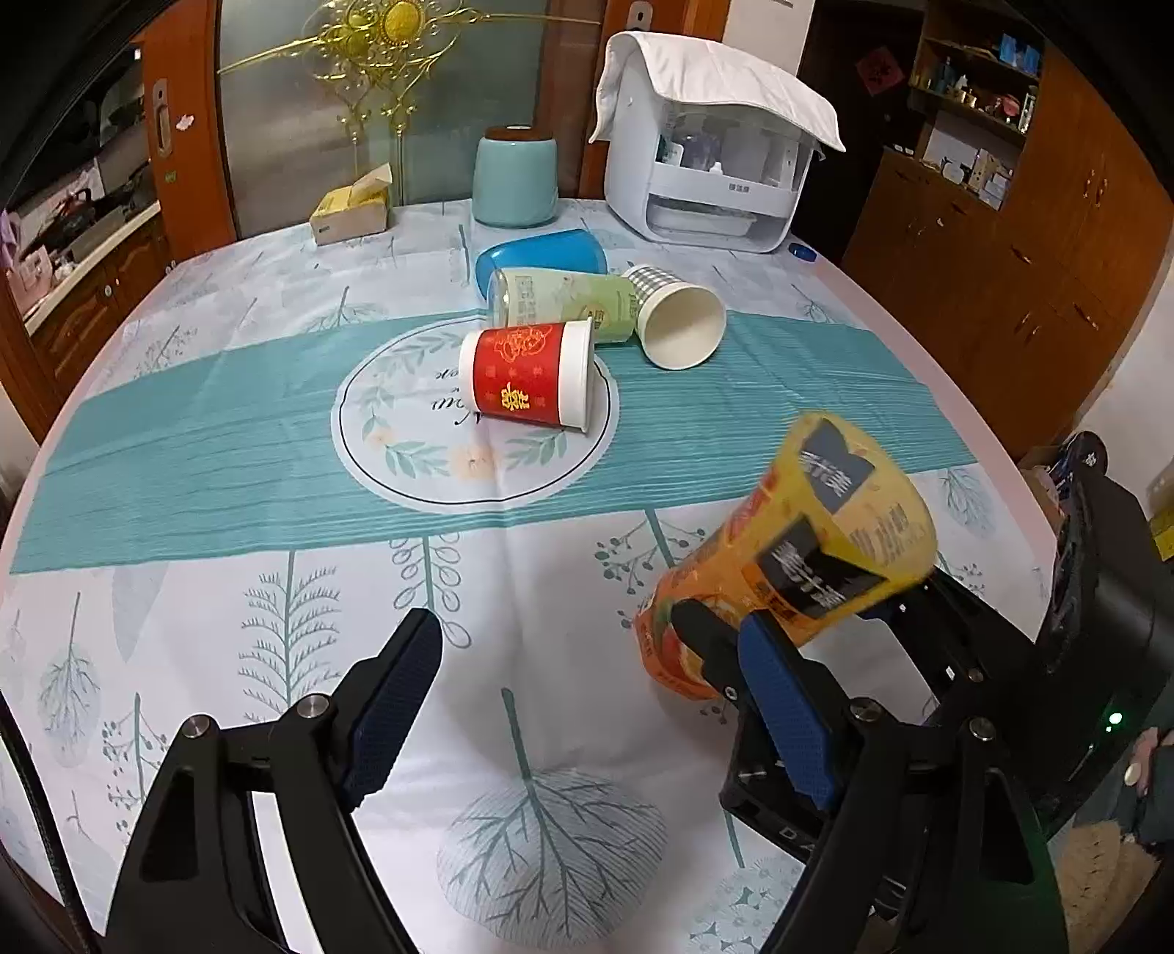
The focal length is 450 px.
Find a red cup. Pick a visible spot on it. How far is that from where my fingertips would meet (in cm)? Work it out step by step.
Where the fingertips would meet: pixel (583, 615), depth ≈ 13.1 cm
Red cup: pixel (523, 372), depth ≈ 24.6 cm
Ahead = object depth − fingertip depth = 24.6 − 13.1 = 11.5 cm
Right of the fingertips ≈ -3.4 cm
Down from the fingertips ≈ -10.6 cm
Distance = √(ahead² + right² + down²) = √(11.5² + (-3.4)² + (-10.6)²) = 16.0 cm
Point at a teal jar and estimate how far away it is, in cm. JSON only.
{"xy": [515, 173], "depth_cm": 43.8}
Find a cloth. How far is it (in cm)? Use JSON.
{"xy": [544, 690], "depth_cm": 19.1}
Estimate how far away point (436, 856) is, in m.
0.137
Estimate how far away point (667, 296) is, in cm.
29.8
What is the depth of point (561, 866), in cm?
14.3
